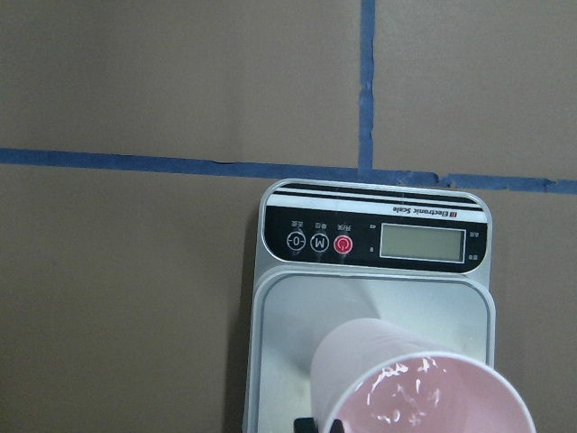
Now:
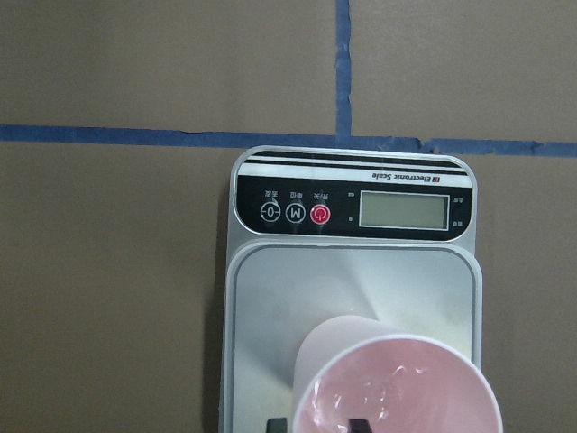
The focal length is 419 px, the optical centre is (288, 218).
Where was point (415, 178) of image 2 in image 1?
[433, 212]
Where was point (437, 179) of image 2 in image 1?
[454, 214]
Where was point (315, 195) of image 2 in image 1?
[339, 226]
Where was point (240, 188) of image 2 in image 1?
[268, 217]
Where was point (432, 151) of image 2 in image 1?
[449, 185]
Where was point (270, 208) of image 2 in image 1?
[296, 238]
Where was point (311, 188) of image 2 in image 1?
[335, 220]
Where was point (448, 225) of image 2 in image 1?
[464, 258]
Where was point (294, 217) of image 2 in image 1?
[318, 247]
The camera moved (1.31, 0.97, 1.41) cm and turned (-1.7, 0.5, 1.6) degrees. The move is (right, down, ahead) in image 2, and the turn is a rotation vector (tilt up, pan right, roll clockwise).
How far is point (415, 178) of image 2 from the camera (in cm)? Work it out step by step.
In image 1: (433, 212)
Lens distortion: small
Without the rotation = (433, 212) rotated by (1.7, -0.5, -1.6) degrees = (429, 196)
Shift in y = 196 - 178 = 18 px
Pixels from centre = 196 - 218 = -22 px
Depth = (focal length * move down - pixels from centre * move ahead) / shift = (419 * 0.97 - (-22) * 1.41) / 18 = (406.43 - (-31.02)) / 18 = 437.45 / 18 = 24.3 cm
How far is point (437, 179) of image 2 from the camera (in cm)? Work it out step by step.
In image 1: (454, 214)
Lens distortion: small
Without the rotation = (454, 214) rotated by (1.7, -0.5, -1.6) degrees = (450, 197)
Shift in y = 197 - 179 = 18 px
Pixels from centre = 197 - 218 = -21 px
Depth = (focal length * move down - pixels from centre * move ahead) / shift = (419 * 0.97 - (-21) * 1.41) / 18 = (406.43 - (-29.61)) / 18 = 436.04 / 18 = 24.2 cm
